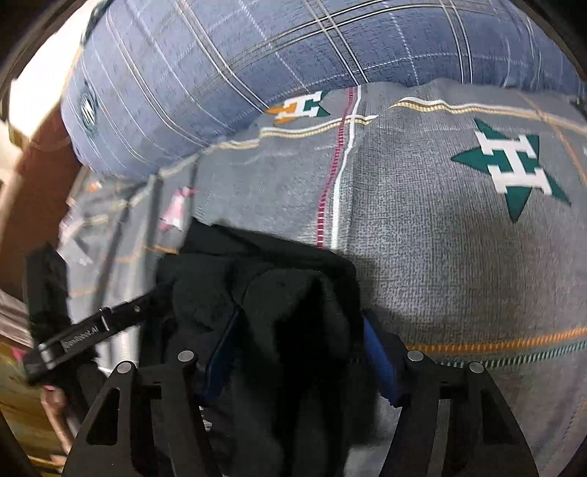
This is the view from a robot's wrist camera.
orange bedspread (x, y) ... Not in the image.
depth of pixel (153,105) ... 29.2 centimeters.
the blue plaid pillow at (257,59) / pixel (342,73) distance ... 11.8 centimeters.
grey woven bedspread pixel ... (459,257)
